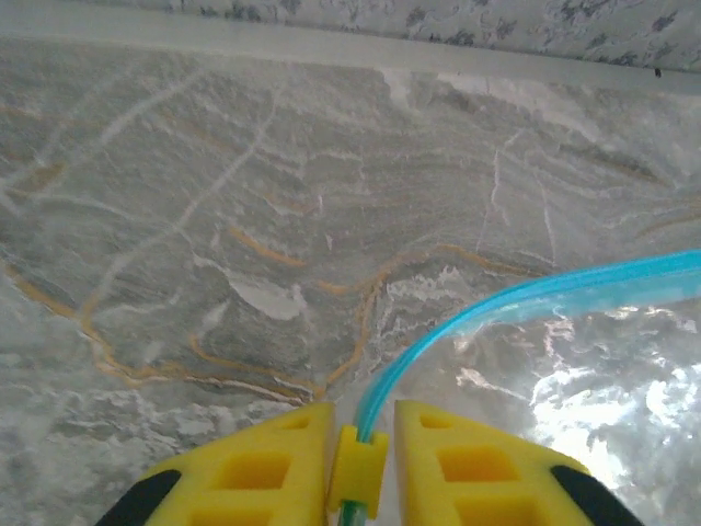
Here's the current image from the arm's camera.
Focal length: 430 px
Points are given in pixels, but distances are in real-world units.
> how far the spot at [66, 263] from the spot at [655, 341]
25.0cm
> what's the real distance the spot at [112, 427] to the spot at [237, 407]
3.9cm
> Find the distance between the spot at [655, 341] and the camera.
20.2cm
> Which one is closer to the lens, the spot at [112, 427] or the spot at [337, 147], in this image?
the spot at [112, 427]
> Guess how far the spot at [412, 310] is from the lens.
17.2cm
